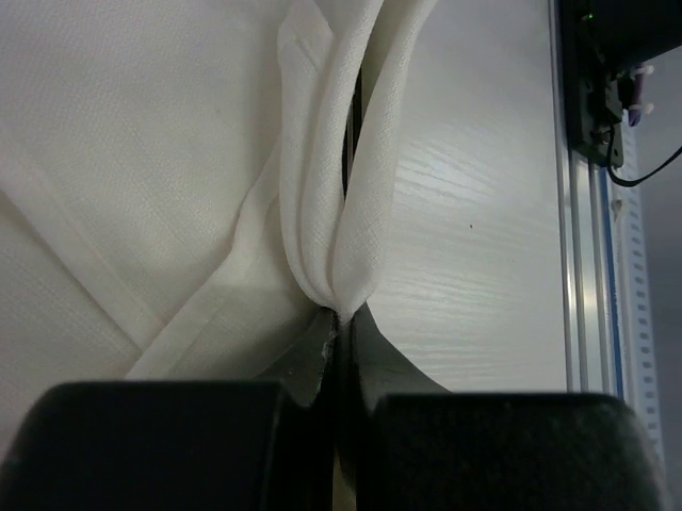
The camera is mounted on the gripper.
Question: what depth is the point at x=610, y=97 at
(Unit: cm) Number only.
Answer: 32.0

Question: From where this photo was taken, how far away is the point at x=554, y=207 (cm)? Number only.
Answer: 27.2

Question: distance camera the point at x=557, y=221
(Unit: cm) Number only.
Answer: 27.3

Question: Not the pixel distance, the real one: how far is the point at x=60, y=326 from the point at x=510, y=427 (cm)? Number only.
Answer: 11.2

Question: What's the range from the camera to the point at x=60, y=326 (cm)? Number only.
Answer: 10.4

